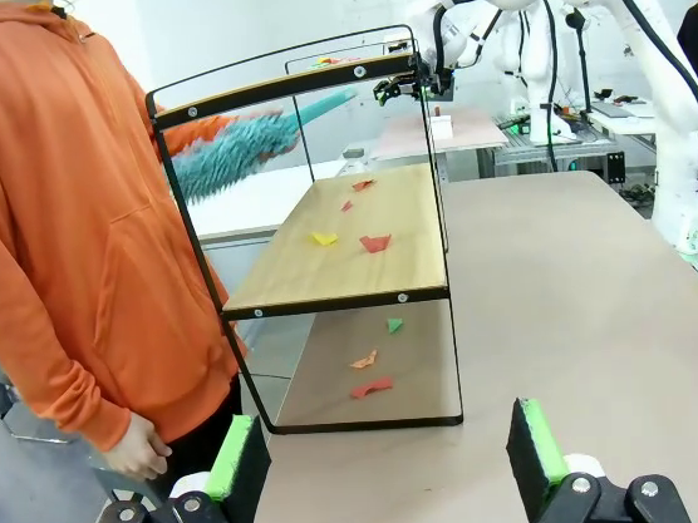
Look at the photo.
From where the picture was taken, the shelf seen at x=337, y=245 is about 47.4cm away.
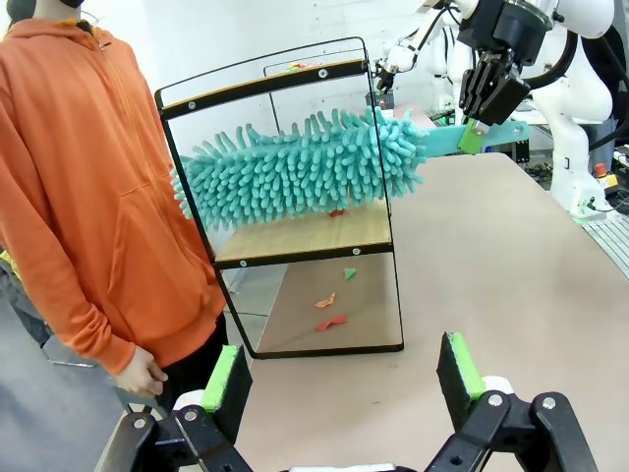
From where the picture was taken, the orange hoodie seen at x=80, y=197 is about 48.2cm away.
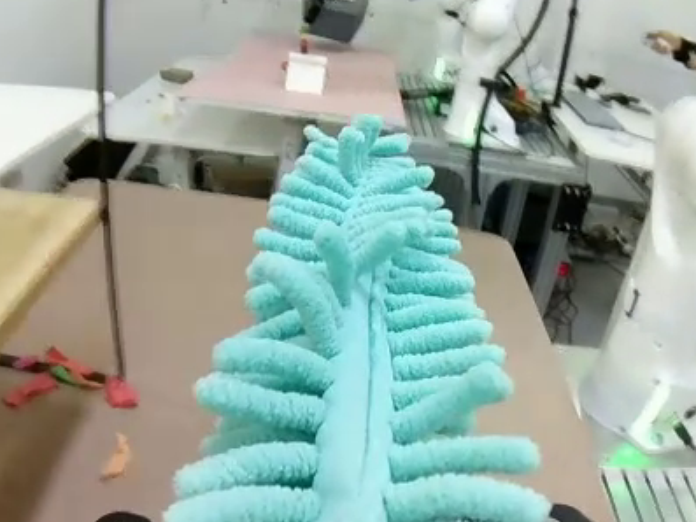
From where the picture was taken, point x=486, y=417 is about 52.2cm away.
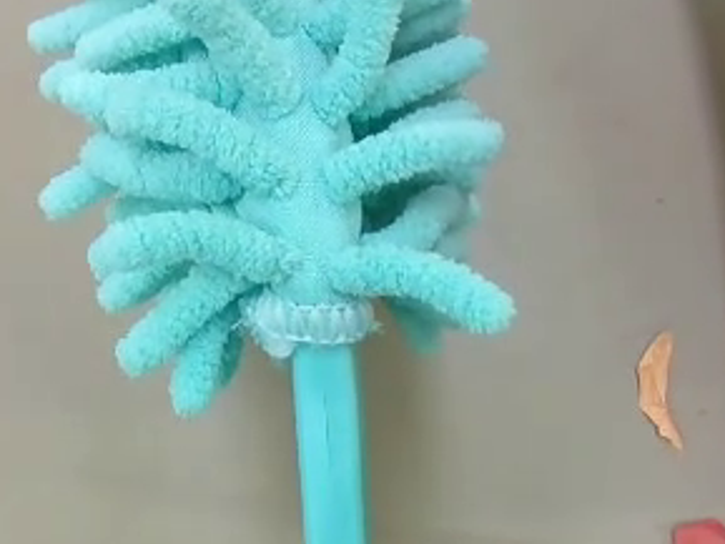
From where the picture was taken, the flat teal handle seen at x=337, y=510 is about 12.4cm away.
